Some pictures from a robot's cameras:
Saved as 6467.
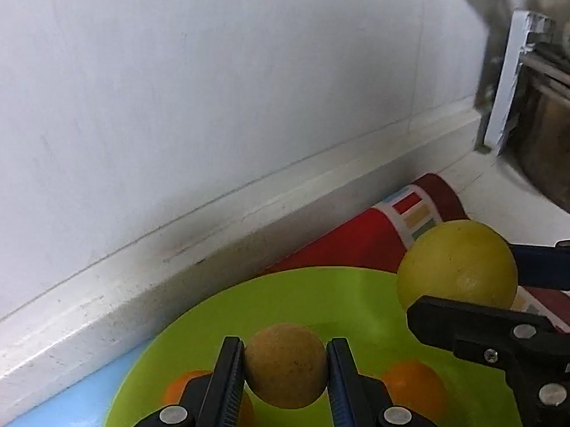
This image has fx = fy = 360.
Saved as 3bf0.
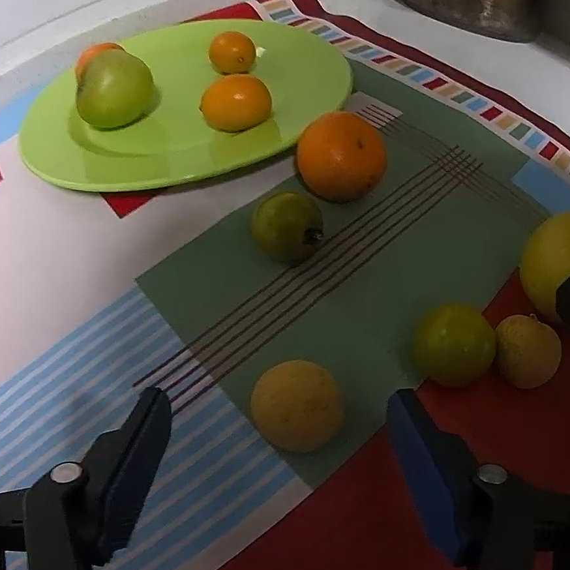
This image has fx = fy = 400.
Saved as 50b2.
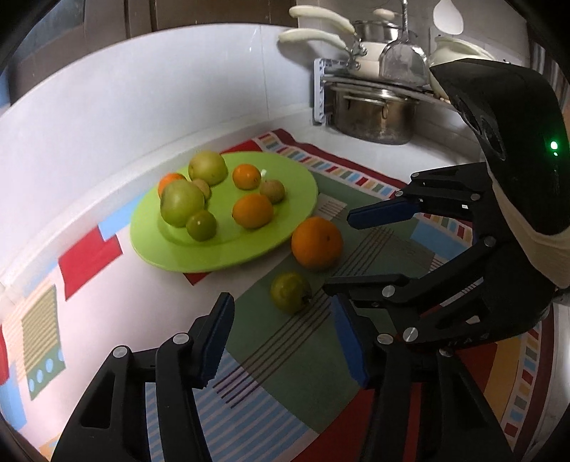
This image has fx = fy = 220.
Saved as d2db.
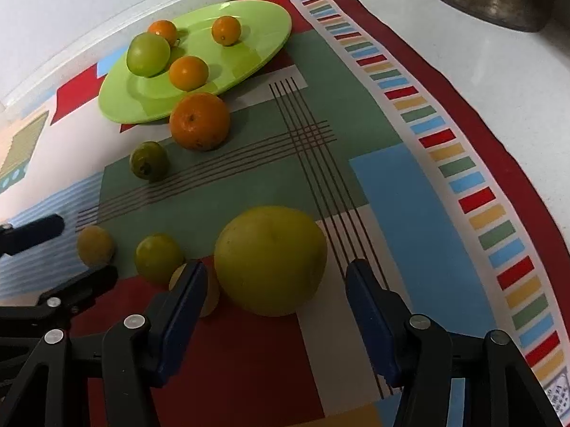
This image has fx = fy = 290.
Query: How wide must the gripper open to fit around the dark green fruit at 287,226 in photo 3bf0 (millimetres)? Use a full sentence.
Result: The dark green fruit at 287,226 in photo 3bf0 is approximately 28 millimeters in width.
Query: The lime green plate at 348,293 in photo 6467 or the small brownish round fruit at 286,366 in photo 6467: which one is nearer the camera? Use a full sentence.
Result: Comparing how far the lime green plate at 348,293 in photo 6467 and the small brownish round fruit at 286,366 in photo 6467 are from the camera, the nearer is the small brownish round fruit.
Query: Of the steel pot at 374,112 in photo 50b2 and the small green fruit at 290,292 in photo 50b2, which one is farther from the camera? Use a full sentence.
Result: Of the small green fruit at 290,292 in photo 50b2 and the steel pot at 374,112 in photo 50b2, the one with the larger depth is the steel pot.
